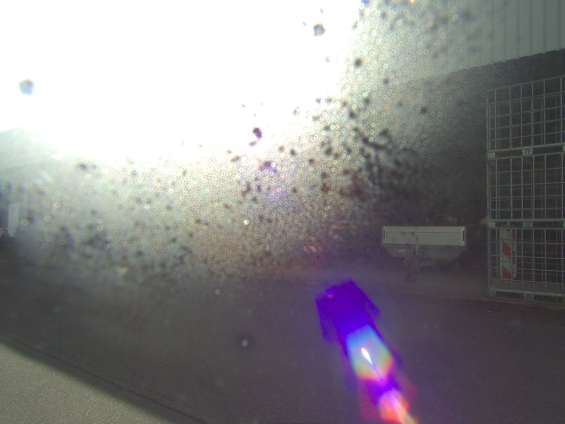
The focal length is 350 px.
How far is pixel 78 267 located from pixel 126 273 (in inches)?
88.2

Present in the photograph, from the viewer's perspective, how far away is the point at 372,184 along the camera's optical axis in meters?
21.8

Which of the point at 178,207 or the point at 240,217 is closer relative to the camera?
the point at 240,217

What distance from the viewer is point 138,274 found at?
937 centimetres

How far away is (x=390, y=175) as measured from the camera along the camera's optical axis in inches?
833

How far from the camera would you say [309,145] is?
55.3 feet

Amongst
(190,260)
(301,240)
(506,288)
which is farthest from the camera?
(190,260)

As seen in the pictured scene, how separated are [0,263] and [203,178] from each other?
15.4 meters

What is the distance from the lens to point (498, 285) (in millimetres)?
6247

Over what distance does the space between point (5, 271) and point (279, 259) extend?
798 cm

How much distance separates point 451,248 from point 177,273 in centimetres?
685

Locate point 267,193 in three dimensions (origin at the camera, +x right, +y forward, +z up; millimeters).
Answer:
(-466, 10865, 543)

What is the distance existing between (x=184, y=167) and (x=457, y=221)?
17.0 m

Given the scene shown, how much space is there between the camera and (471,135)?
14.1 meters

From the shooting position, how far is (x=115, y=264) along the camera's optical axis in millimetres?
11316

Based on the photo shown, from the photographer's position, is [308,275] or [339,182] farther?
[339,182]

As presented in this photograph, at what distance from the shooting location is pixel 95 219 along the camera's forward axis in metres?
14.5

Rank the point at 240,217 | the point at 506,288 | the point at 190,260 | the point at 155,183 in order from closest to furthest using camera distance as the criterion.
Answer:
1. the point at 506,288
2. the point at 240,217
3. the point at 190,260
4. the point at 155,183

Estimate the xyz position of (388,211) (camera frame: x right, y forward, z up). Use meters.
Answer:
(5.08, 16.41, 0.04)

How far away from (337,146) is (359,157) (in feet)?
7.36

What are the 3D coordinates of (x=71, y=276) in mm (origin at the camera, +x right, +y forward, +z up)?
(-5445, 9150, -1612)

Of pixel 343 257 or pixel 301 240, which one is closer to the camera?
pixel 301 240

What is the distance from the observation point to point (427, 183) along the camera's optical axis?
19866 mm
